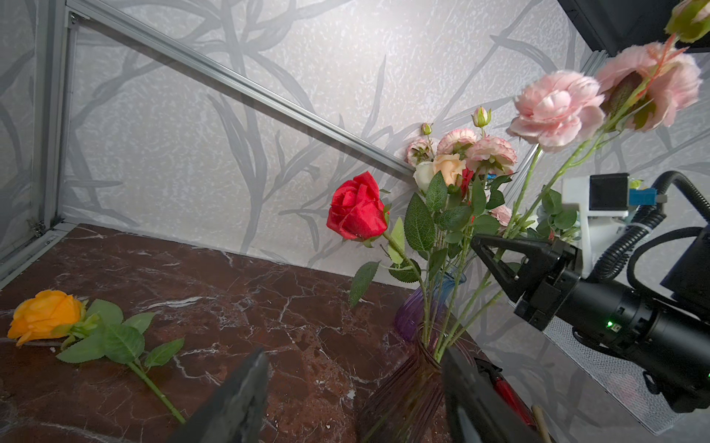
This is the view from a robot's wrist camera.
What's the straight-line gap from fingertip to the leaf seen at x=161, y=354? Roughly is fine. 41cm
Checking alignment with the green stem seen at x=131, y=365: does the arm go left or right? left
Figure out if the end effector must move up or down in its own image frame to point at the green stem seen at x=131, y=365. down
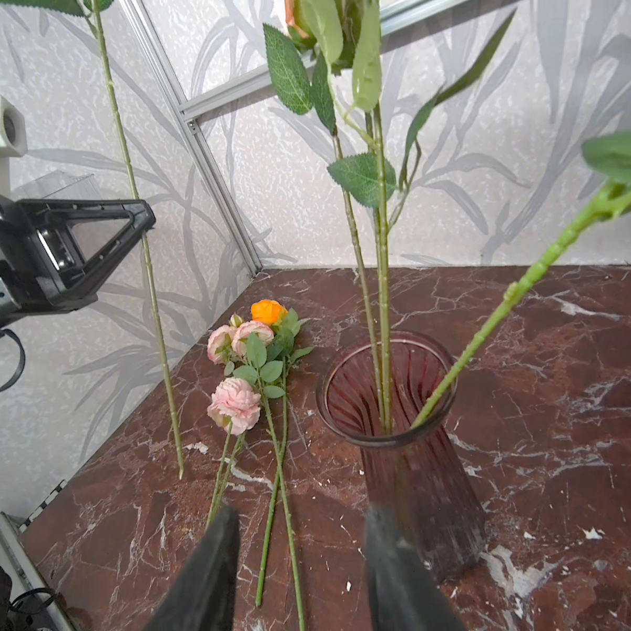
What's the straight-line gap from fingertip to the stem seen at x=386, y=369? Roughly is fine. 18cm
Checking alignment with the small pink flower seen at x=235, y=408: does the arm go left or right? left
